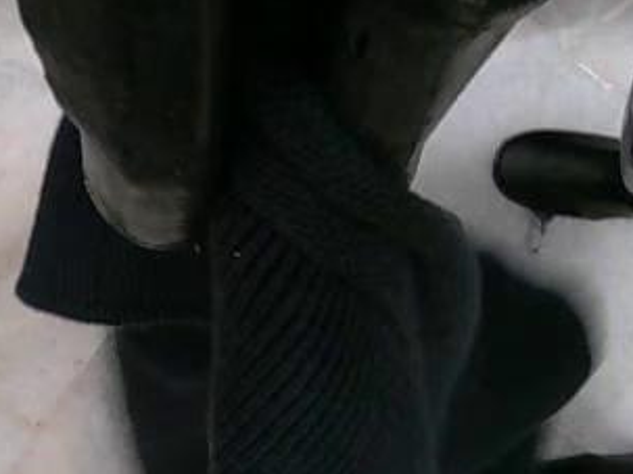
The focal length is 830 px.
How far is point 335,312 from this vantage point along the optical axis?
70 mm

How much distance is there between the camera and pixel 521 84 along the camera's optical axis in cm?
76.5

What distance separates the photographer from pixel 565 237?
763mm

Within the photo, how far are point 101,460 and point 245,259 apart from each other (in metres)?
0.780

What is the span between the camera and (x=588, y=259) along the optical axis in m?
0.762

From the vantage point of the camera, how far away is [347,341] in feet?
0.231

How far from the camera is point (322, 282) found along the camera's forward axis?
0.069 meters

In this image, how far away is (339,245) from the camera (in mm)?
69

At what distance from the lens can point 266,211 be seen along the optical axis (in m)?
0.069

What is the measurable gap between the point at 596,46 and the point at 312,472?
2.461ft

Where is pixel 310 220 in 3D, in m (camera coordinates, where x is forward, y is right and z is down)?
(0.069, -0.001, -0.001)

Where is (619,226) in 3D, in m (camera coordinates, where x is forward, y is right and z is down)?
(0.761, 0.257, -0.007)

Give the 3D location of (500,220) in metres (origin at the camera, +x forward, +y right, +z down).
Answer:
(0.767, 0.159, -0.013)

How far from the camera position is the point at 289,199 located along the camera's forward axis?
2.70 inches
